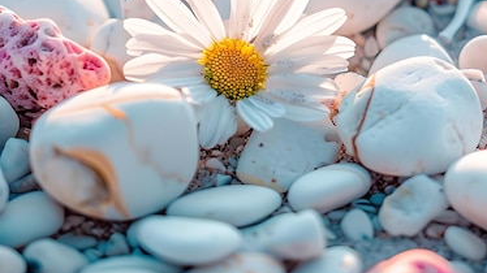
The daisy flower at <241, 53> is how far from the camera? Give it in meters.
Depth: 0.282 m.
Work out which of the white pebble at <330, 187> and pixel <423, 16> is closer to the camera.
It's the white pebble at <330, 187>.
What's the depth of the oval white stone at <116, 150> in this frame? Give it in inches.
Estimated at 10.0 in.
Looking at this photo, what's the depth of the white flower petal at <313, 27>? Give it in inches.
11.1 in or so.
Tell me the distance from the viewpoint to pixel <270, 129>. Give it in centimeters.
Roughly 28.0 cm.
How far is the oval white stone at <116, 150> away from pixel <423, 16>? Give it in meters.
The distance is about 0.093 m.
